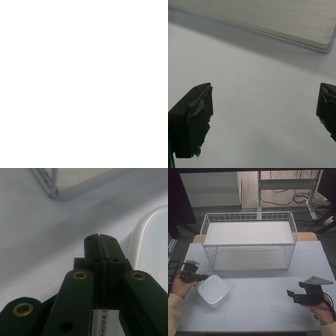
From the viewpoint of this photo, the surface at (129, 169) is 180 millimetres away.
Between the surface at (20, 201) and the surface at (116, 304), the lens is nearest to the surface at (116, 304).
For the surface at (65, 289) versus the surface at (11, 251), closer to the camera is the surface at (65, 289).
The surface at (70, 290) is at a depth of 69 millimetres.
The image puts the surface at (38, 294) at a depth of 134 millimetres.
